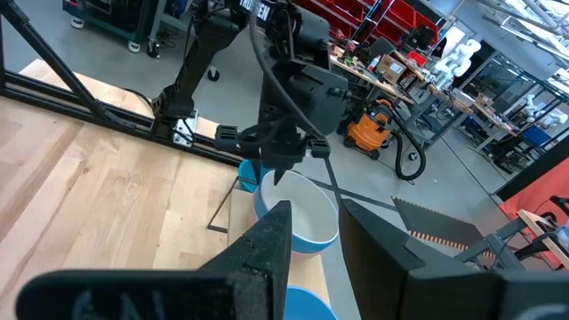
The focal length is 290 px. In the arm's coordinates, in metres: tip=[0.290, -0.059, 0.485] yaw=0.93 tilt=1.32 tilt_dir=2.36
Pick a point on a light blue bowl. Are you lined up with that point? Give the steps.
Light blue bowl: at (305, 306)
Spot straight below the gripper: below the image
Offset right in the image ≈ 0.169 m
Offset up in the image ≈ 0.126 m
Image right, in the arm's axes = (cos(yaw), sin(yaw)) = (cos(0.93), sin(0.93)) = (0.598, 0.802)
Image up, in the arm's axes = (-sin(yaw), cos(yaw)) = (-0.802, 0.598)
Move = offset right × image right + offset up × image up = 0.169 × (0.598, 0.802) + 0.126 × (-0.802, 0.598) = (0.000, 0.211) m
Target = tip + move = (0.290, -0.059) + (0.000, 0.211) = (0.290, 0.152) m
Distance to move = √(0.000² + 0.211²) = 0.211 m
Lined up (within 0.02 m)? 0.211 ≥ 0.02, so no
